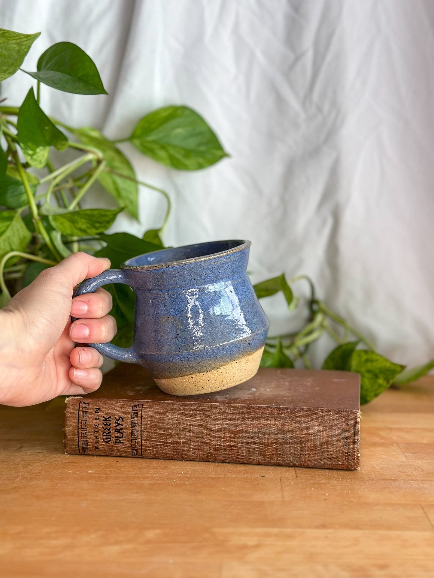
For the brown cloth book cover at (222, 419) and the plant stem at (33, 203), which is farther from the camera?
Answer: the plant stem
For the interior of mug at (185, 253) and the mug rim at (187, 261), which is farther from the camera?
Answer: the interior of mug
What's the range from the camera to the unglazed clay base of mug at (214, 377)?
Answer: 58.3 centimeters
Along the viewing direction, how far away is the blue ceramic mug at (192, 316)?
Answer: 57.3 centimeters
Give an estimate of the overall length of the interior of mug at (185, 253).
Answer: 10.2 centimeters
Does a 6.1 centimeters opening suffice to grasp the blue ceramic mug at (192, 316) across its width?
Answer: nope
